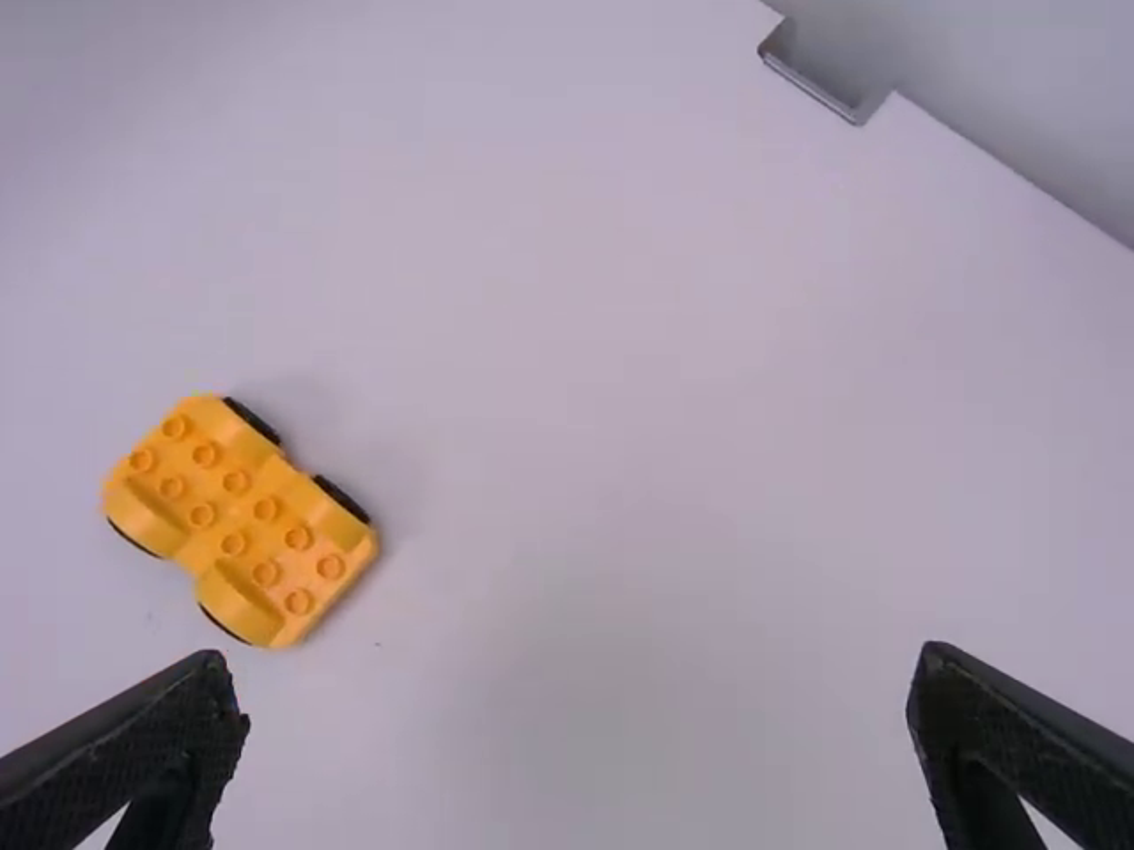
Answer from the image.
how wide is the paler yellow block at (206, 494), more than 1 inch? Yes.
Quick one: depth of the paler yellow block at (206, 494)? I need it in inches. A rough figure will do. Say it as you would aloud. Ten inches.
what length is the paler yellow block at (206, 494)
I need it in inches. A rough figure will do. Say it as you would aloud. Four inches.
